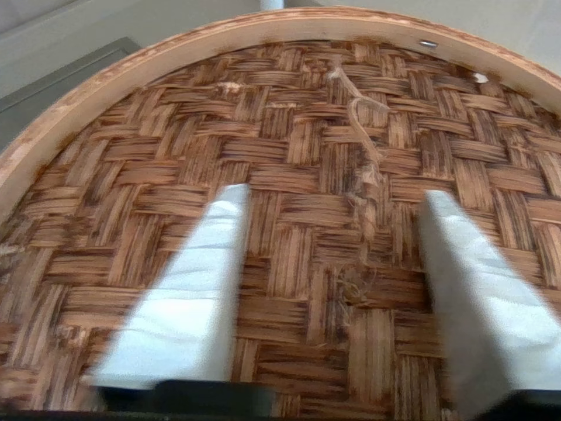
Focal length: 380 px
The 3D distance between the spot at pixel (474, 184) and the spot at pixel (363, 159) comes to 0.044 m.
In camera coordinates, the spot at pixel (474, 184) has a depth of 0.142 m.
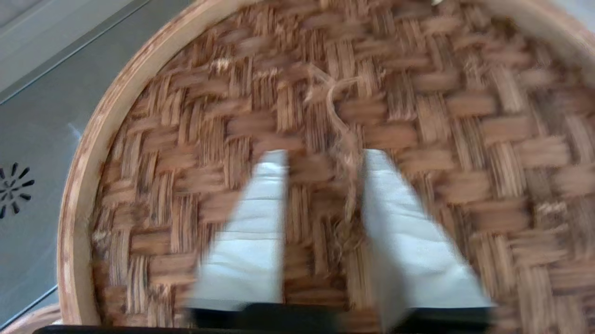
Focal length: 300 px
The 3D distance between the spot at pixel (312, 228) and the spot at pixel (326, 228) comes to 0.007 m.
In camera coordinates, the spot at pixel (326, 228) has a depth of 0.142 m.
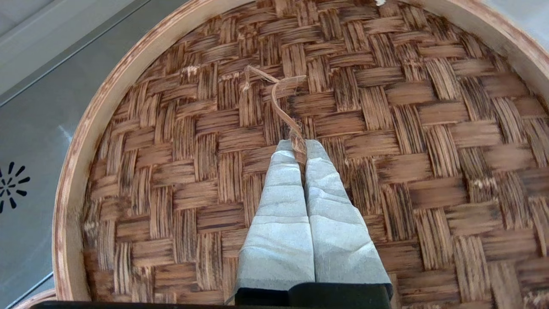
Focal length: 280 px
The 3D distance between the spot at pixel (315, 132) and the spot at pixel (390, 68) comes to 0.062 m.
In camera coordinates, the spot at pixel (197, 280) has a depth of 0.147 m.
